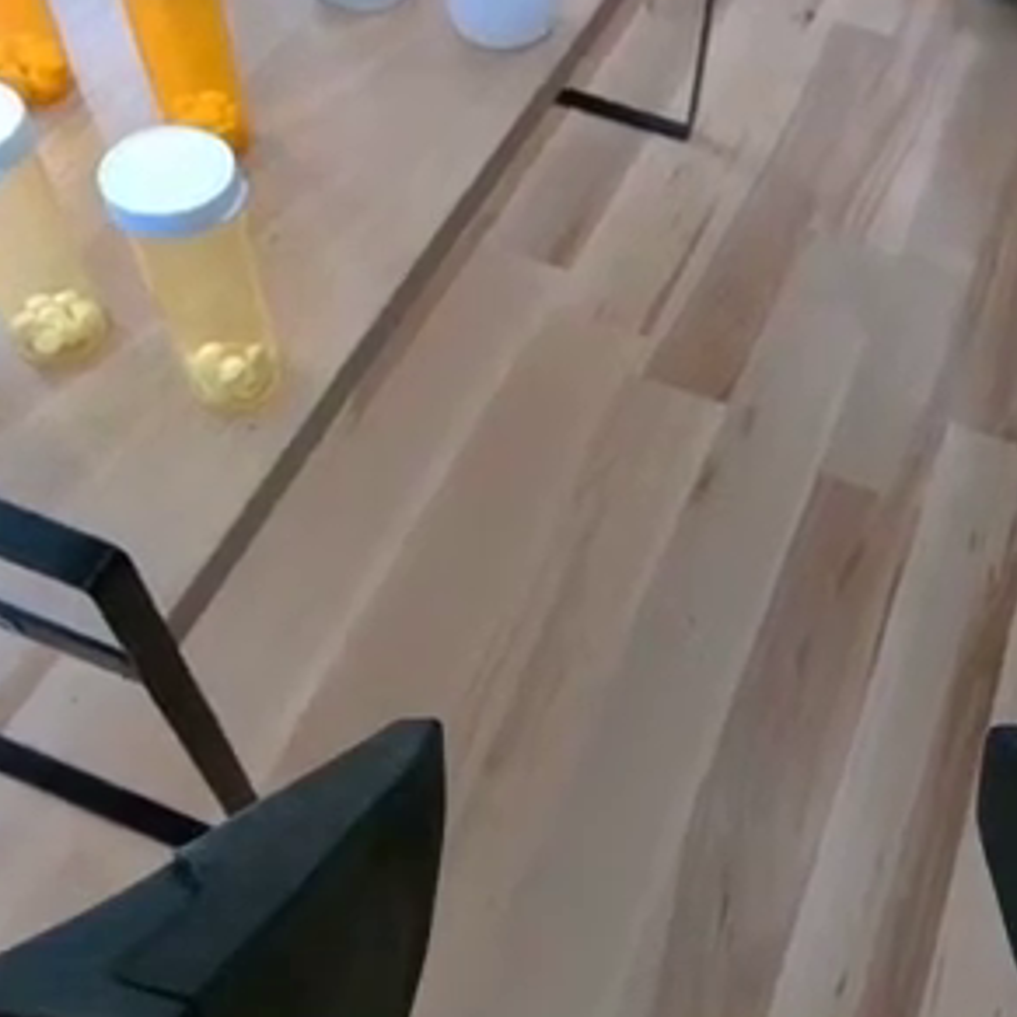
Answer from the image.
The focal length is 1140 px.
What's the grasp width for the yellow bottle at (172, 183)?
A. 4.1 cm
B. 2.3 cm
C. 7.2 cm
B.
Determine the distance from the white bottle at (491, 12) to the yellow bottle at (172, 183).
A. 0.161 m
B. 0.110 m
A.
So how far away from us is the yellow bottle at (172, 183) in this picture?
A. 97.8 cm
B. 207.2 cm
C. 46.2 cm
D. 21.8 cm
D.
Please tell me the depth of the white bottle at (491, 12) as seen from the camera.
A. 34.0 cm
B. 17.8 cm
A.
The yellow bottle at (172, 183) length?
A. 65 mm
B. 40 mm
A.
